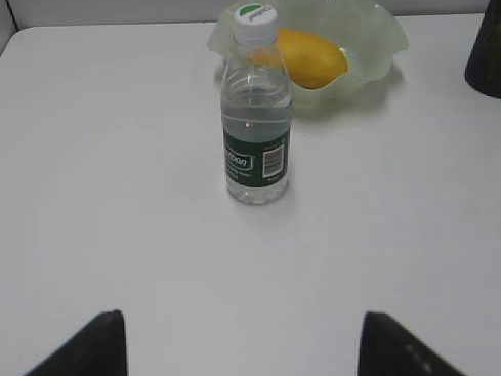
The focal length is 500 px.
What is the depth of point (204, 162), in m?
0.510
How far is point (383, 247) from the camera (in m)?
0.430
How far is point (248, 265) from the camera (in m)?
0.423
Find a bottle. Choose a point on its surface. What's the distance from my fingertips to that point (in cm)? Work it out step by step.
Where the fingertips would meet: pixel (241, 360), depth ~ 12.0 cm
Bottle: pixel (255, 92), depth ~ 38.3 cm
Ahead = object depth - fingertip depth = 38.3 - 12.0 = 26.3 cm
Right of the fingertips ~ 1.7 cm
Down from the fingertips ~ -12.6 cm
Total distance = sqrt(ahead**2 + right**2 + down**2) = sqrt(26.3**2 + 1.7**2 + (-12.6)**2) = 29.2 cm
